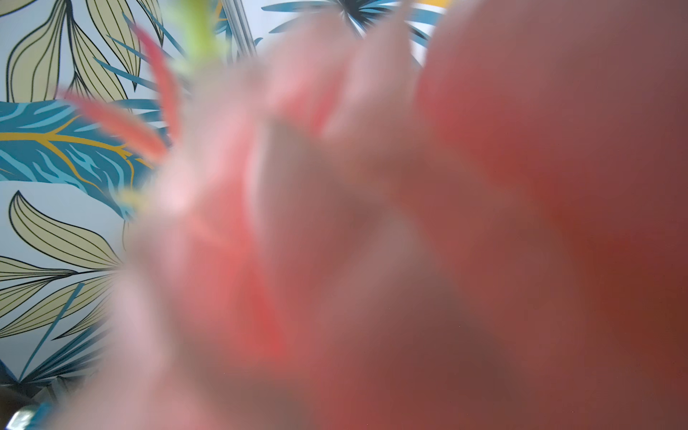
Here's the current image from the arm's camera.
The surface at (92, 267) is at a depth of 51.5 cm.
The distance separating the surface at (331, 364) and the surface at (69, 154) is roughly 62.5 cm.
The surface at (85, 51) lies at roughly 41.8 cm from the camera.
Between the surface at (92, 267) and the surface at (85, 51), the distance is 39.4 cm.
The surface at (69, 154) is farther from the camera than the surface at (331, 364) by 36.8 cm.
